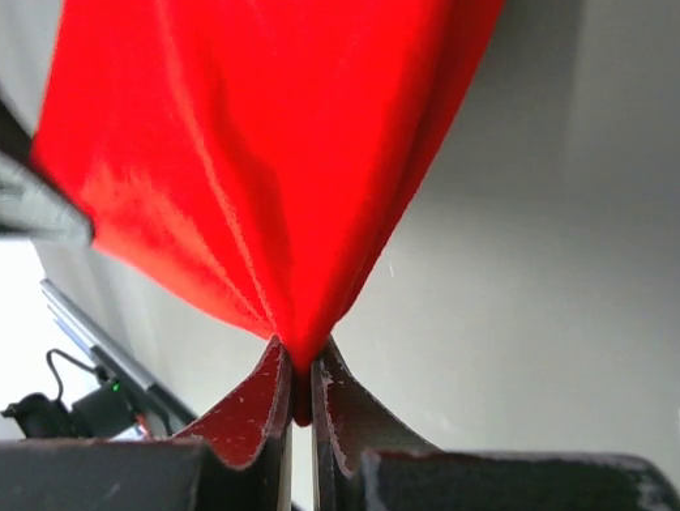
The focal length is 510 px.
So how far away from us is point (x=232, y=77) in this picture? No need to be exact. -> 7 inches
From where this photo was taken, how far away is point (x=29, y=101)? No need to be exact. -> 19 inches
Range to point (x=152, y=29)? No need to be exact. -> 8 inches
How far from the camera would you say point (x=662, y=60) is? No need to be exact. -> 5 inches
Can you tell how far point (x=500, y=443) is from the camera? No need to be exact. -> 8 inches
